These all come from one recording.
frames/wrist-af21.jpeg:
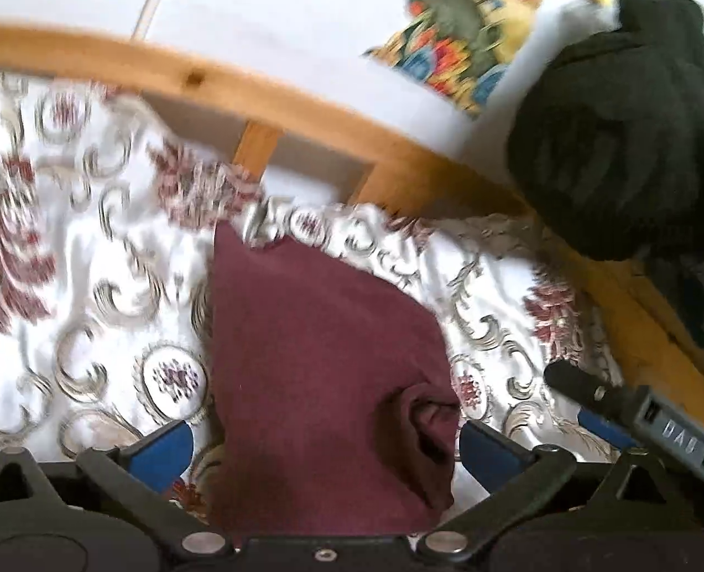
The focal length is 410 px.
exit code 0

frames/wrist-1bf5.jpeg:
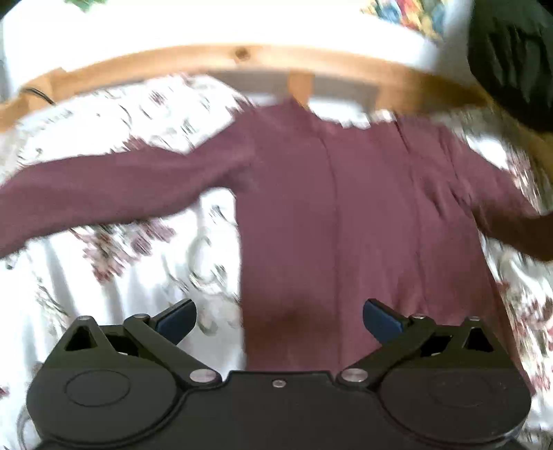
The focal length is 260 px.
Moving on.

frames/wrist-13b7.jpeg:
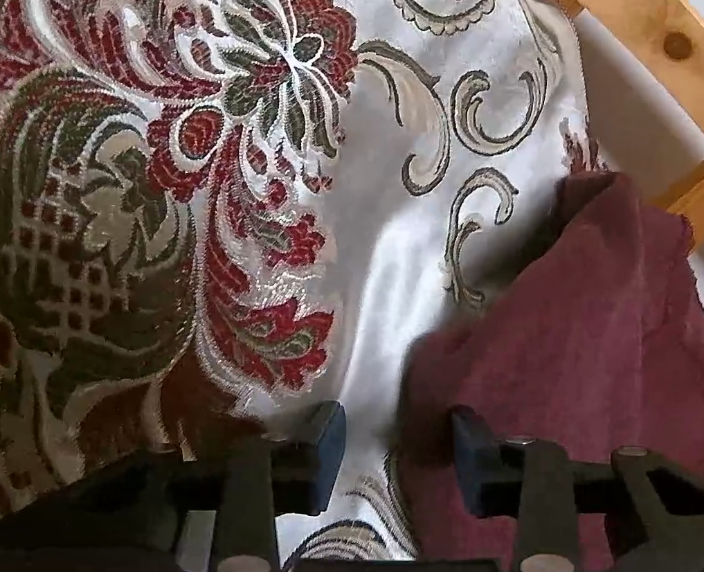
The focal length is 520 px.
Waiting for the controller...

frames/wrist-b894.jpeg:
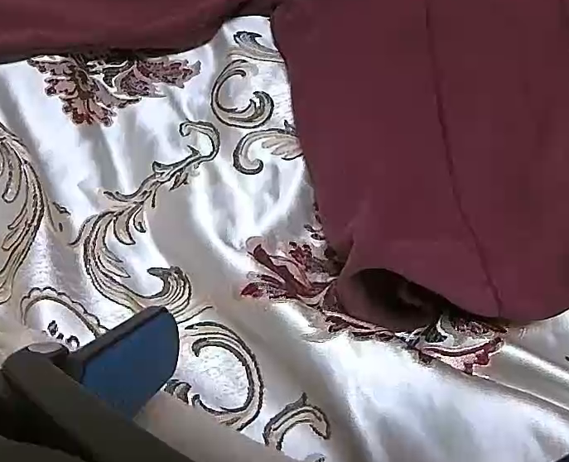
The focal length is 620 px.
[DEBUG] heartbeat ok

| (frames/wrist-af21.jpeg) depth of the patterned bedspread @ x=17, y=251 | 10.3 in. |
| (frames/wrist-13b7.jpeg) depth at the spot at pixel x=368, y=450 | 6.3 in. |
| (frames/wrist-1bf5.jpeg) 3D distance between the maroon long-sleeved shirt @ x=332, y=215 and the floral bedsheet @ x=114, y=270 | 9.4 in. |
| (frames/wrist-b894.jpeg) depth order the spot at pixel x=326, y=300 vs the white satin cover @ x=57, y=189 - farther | The white satin cover @ x=57, y=189. |
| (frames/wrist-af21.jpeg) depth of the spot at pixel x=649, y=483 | 2.7 in. |
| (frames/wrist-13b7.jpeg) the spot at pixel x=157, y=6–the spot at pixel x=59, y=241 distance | 2.6 in. |
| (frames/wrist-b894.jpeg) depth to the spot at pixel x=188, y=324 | 11.8 in. |
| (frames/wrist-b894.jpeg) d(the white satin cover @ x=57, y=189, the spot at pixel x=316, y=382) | 7.5 in. |
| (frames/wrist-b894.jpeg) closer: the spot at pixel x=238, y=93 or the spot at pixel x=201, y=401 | The spot at pixel x=201, y=401. |
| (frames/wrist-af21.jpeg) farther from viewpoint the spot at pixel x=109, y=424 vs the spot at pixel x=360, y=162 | The spot at pixel x=360, y=162. |
